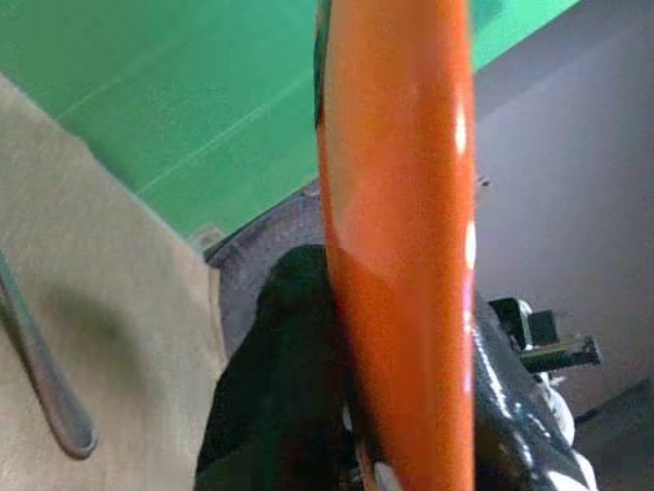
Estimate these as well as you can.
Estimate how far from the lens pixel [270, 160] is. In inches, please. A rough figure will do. 17 in
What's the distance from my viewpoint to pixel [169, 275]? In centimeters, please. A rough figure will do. 39 cm
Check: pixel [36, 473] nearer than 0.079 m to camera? no
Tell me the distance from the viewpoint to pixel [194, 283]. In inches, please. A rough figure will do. 16 in
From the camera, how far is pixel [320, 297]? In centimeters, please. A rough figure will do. 7 cm
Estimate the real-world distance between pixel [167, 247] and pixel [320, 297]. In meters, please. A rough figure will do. 0.36 m
